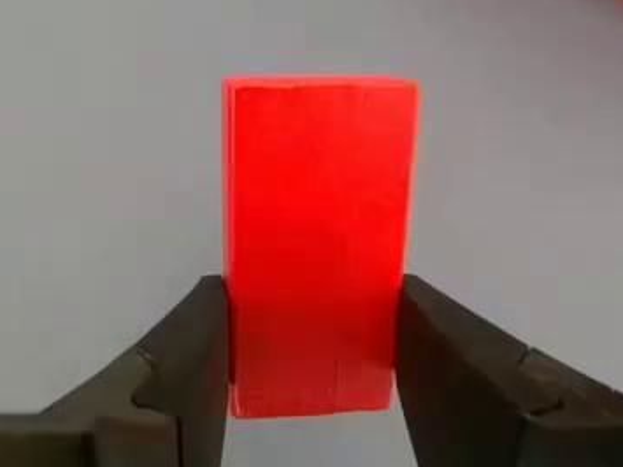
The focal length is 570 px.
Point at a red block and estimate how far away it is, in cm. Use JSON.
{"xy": [322, 130], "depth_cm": 9.3}
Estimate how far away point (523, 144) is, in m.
0.192
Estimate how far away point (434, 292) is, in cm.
9.5
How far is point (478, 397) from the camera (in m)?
0.068
